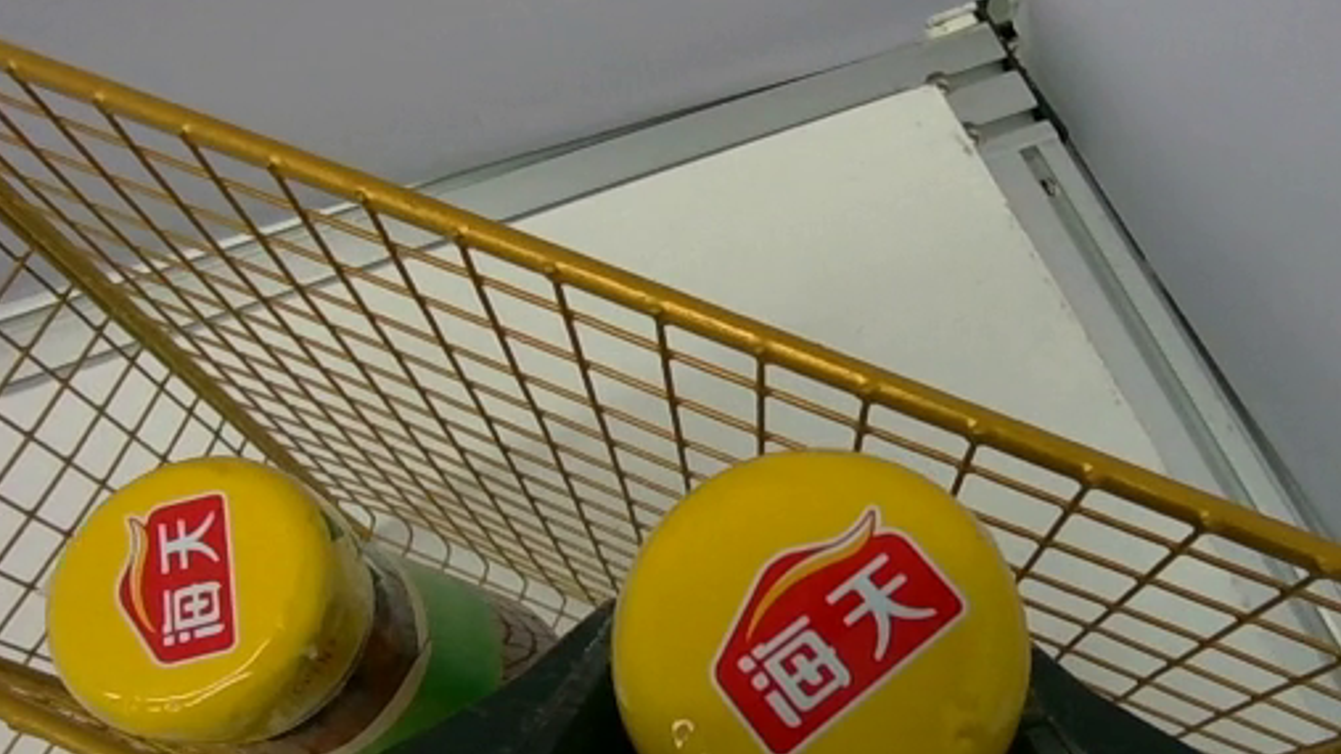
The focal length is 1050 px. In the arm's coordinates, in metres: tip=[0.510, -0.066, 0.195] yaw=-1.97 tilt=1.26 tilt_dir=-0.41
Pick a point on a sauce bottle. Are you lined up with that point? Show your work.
Sauce bottle: pixel (823, 641)
Spot straight below the gripper: (797, 625)
Offset right in the image ≈ 0.003 m
Offset up in the image ≈ -0.016 m
Image right, in the arm's axes = (cos(yaw), sin(yaw)) = (cos(-1.97), sin(-1.97)) = (-0.389, -0.921)
Image up, in the arm's axes = (-sin(yaw), cos(yaw)) = (0.921, -0.389)
Move = offset right × image right + offset up × image up = 0.003 × (-0.389, -0.921) + (-0.016) × (0.921, -0.389) = (-0.016, 0.003) m
Target = tip + move = (0.510, -0.066) + (-0.016, 0.003) = (0.494, -0.063) m
Length of the move = √((-0.016)² + 0.003²) = 0.016 m
Lined up (within 0.02 m)? 0.016 < 0.02, so yes
